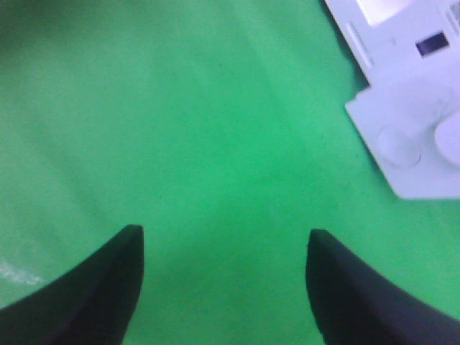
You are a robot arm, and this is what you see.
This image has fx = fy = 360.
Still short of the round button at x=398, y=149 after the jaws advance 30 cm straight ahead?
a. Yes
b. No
b. No
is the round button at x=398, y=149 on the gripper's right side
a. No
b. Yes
b. Yes
